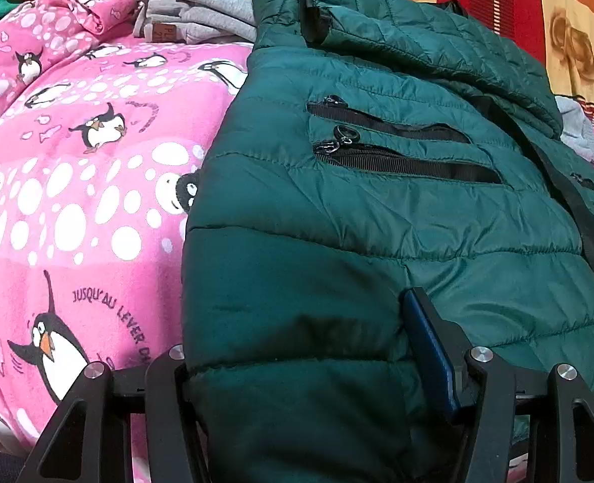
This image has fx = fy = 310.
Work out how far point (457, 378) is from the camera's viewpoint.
Roughly 6.6 cm.
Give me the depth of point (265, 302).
I'd estimate 8.6 cm.
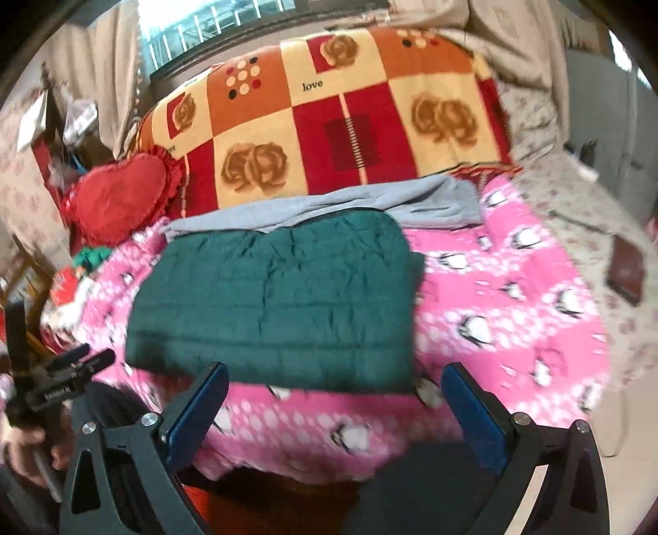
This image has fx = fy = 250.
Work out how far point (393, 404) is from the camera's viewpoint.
Roughly 27.2 cm.
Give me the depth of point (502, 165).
I'd estimate 46.4 cm.
